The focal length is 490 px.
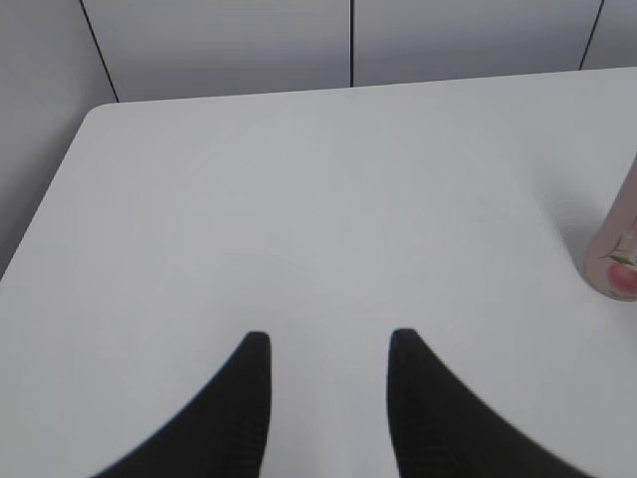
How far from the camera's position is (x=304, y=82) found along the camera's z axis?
2.419ft

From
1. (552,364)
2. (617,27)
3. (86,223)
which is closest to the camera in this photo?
(552,364)

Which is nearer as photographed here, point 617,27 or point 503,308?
point 503,308

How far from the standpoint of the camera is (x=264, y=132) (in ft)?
2.00

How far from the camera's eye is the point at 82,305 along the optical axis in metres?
0.43

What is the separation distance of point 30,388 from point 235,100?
0.43 meters

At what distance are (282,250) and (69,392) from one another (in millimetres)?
207

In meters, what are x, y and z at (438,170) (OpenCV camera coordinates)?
(0.133, -0.058, 0.545)

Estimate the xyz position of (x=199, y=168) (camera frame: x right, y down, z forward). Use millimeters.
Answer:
(-137, -62, 564)

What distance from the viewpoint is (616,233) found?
0.39 metres

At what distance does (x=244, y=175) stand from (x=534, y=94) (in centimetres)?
39.7

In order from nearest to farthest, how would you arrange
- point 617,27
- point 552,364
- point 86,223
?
point 552,364
point 86,223
point 617,27

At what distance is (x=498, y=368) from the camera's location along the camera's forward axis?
0.37m

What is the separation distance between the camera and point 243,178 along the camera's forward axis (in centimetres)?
54.9

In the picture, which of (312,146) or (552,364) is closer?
(552,364)

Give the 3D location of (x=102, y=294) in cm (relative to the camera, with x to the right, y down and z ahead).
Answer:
(-19.3, 6.4, 43.9)

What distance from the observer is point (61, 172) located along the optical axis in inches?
22.44

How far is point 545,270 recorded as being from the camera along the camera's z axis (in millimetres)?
438

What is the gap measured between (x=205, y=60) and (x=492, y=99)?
1.318 ft

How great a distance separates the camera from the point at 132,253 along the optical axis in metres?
0.47

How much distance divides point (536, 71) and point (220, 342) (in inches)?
24.56

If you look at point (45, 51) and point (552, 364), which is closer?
point (552, 364)

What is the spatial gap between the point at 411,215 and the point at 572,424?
0.749 feet
